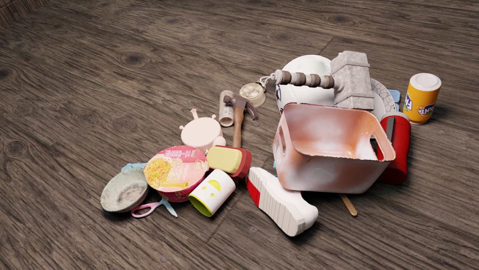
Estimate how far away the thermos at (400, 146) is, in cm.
92.9
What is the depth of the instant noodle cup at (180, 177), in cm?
99.4
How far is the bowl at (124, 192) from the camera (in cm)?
100.8
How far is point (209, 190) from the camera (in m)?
0.897
